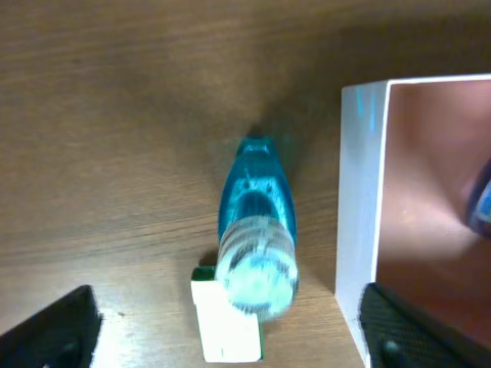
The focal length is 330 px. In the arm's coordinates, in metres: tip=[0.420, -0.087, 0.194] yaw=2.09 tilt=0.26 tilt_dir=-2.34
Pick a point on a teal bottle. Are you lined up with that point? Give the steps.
Teal bottle: pixel (258, 233)
Going straight down, the gripper lands at: (238, 257)
Error right in the image ≈ 0.007 m
Error up in the image ≈ 0.006 m
Image right, in the arm's axes = (cos(yaw), sin(yaw)) = (cos(2.09), sin(2.09)) = (-0.496, 0.868)
Image up, in the arm's axes = (-sin(yaw), cos(yaw)) = (-0.868, -0.496)
Move = error right * image right + error up * image up = 0.007 * (-0.496, 0.868) + 0.006 * (-0.868, -0.496) = (-0.009, 0.003) m
Goal = tip + move = (0.420, -0.087) + (-0.009, 0.003) = (0.411, -0.084) m
Length of the move = sqrt((-0.009)^2 + 0.003^2) = 0.009 m
Lined up (within 0.02 m)? 0.009 < 0.02, so yes
